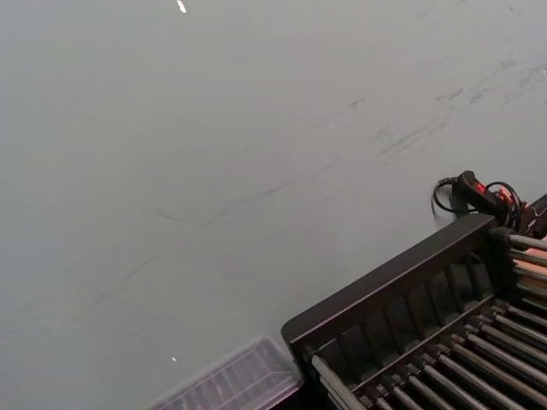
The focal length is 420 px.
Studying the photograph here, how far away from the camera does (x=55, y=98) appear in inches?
13.23

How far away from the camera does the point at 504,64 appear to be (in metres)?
0.47

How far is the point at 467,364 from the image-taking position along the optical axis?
1.159 ft

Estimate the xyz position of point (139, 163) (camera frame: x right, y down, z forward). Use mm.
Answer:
(-115, -35, 365)

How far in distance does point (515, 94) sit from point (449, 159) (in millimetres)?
121

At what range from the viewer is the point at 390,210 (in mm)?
458

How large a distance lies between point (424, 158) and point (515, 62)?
0.17 metres

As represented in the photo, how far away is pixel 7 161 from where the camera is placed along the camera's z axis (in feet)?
1.11

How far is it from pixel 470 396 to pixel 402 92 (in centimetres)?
29.2

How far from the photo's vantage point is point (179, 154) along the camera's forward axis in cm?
37.3

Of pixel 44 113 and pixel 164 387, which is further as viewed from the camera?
pixel 164 387

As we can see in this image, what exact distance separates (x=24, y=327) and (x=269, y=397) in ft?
0.73

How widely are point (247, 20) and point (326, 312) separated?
0.869 ft

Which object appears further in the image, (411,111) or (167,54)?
(411,111)

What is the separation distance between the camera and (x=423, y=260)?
1.235 feet

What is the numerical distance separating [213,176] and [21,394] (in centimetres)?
26.3

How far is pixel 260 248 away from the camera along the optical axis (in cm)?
41.6

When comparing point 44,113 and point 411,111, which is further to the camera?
point 411,111

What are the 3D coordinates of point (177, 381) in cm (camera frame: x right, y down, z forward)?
(-9.6, 17.6, 42.5)

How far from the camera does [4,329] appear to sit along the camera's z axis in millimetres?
371

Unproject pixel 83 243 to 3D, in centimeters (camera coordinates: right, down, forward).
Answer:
(-16.4, 3.4, 36.9)
